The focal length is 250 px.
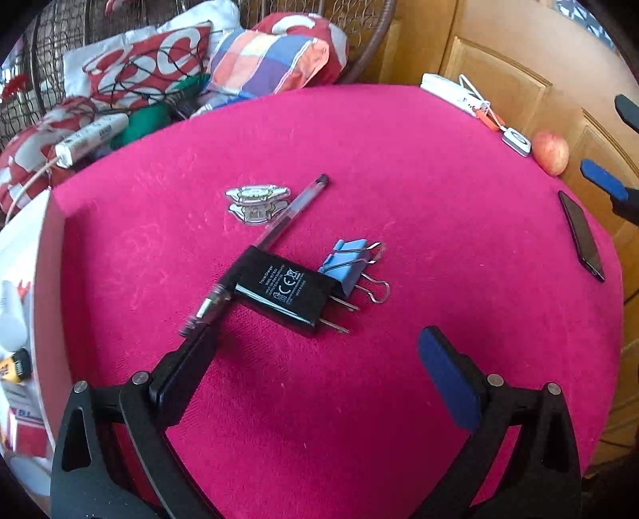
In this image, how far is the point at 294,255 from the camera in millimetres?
143

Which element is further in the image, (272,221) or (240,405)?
(272,221)

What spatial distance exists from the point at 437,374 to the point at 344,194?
0.135 metres

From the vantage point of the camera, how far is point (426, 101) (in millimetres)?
343

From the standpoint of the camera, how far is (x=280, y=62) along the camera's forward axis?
275 mm

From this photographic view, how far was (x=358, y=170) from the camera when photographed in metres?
0.194

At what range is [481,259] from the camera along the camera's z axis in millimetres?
155

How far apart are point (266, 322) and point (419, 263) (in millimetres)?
100

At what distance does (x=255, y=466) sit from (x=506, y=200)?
0.310m

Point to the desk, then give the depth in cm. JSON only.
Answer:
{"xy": [439, 200], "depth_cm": 18.5}

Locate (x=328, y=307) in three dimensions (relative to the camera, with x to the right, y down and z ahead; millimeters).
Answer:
(6, 24, 128)

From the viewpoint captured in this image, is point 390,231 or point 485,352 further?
point 390,231

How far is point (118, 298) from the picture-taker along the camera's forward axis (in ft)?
0.377

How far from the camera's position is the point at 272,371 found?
0.107 m

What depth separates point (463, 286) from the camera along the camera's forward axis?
0.141 meters

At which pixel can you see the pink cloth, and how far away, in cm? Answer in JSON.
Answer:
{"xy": [399, 399], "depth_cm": 10.3}

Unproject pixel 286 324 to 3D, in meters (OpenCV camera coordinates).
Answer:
(-0.014, 0.030, 0.113)

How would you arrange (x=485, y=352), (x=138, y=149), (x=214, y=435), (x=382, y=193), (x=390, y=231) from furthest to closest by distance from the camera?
(x=138, y=149) > (x=382, y=193) > (x=390, y=231) > (x=485, y=352) > (x=214, y=435)

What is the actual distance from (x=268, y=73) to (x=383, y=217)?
309 millimetres

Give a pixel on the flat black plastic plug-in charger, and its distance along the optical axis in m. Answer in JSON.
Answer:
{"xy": [286, 294], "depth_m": 0.112}
